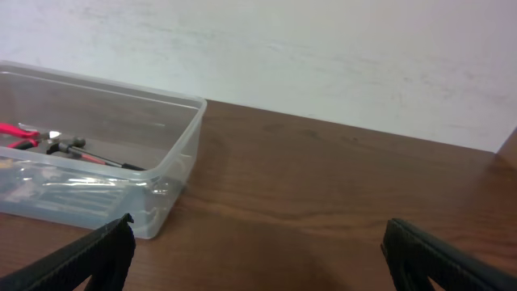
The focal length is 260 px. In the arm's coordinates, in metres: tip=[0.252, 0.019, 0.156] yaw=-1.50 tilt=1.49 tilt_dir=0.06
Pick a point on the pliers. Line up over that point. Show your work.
Pliers: at (33, 137)
Spot straight below the gripper: below the image
Gap right in the image ~ -0.292 m
Gap up in the image ~ 0.247 m
Image right, in the arm's axes = (cos(yaw), sin(yaw)) = (cos(-1.50), sin(-1.50)) = (0.071, -0.997)
Image up, in the arm's axes = (-sin(yaw), cos(yaw)) = (0.997, 0.071)
Move = gap right * image right + gap up * image up = -0.292 * (0.071, -0.997) + 0.247 * (0.997, 0.071) = (0.226, 0.309) m
Goal = tip + move = (0.252, 0.019) + (0.226, 0.309) = (0.478, 0.328) m
Length of the move = sqrt(0.226**2 + 0.309**2) = 0.383 m
Lined up before moving (within 0.02 m)? 0.383 >= 0.02, so no
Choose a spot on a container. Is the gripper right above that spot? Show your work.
Container: at (137, 122)
Spot straight below the gripper: below the image
Gap right in the image ~ -0.172 m
Gap up in the image ~ 0.304 m
Image right, in the arm's axes = (cos(yaw), sin(yaw)) = (cos(-1.50), sin(-1.50)) = (0.071, -0.997)
Image up, in the arm's axes = (-sin(yaw), cos(yaw)) = (0.997, 0.071)
Move = gap right * image right + gap up * image up = -0.172 * (0.071, -0.997) + 0.304 * (0.997, 0.071) = (0.291, 0.193) m
Goal = tip + move = (0.252, 0.019) + (0.291, 0.193) = (0.543, 0.212) m
Length of the move = sqrt(0.291**2 + 0.193**2) = 0.349 m
Lined up (within 0.02 m)? 0.349 >= 0.02, so no
